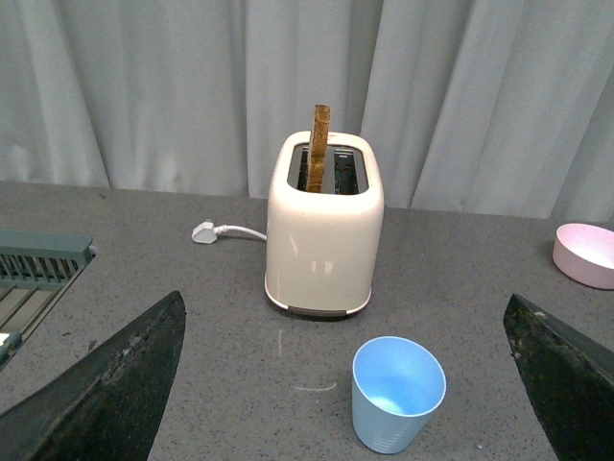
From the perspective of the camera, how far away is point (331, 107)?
0.619 meters

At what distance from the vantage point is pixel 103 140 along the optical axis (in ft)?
2.279

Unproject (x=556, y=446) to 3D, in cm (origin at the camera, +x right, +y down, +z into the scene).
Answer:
(5.4, 4.5, 8.2)

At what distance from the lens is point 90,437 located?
2.49 inches

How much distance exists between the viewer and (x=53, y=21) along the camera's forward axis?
572mm

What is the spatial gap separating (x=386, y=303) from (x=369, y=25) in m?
0.405

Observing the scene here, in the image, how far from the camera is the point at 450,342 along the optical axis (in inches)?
17.99

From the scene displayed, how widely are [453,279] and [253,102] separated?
41.6cm

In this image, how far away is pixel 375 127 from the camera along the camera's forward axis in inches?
24.62

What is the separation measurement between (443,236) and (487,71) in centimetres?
26.3

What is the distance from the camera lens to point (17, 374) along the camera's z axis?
1.284 feet

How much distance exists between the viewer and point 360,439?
357 mm

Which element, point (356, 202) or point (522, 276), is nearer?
point (356, 202)

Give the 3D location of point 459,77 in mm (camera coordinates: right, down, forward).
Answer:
(228, -238, 569)

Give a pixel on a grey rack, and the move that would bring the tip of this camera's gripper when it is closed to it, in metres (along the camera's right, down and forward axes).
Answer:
(34, 279), offset (-0.433, 0.048, 0.486)

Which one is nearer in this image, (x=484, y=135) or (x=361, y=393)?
(x=361, y=393)

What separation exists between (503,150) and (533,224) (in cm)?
16.1

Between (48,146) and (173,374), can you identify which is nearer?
(173,374)
